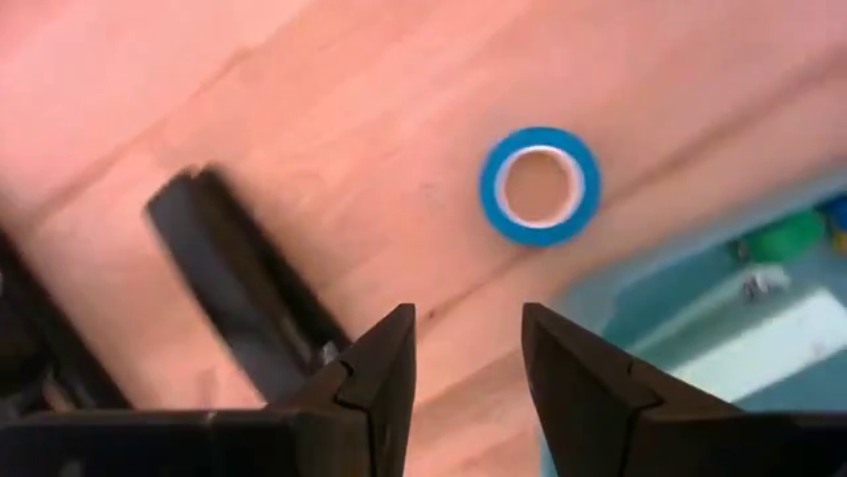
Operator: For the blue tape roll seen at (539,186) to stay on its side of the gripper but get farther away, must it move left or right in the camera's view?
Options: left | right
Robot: right
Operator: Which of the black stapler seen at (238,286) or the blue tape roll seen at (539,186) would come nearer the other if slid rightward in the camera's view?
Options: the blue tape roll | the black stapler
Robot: the black stapler
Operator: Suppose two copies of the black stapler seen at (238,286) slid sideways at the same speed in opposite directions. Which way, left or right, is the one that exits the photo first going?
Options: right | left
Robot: left
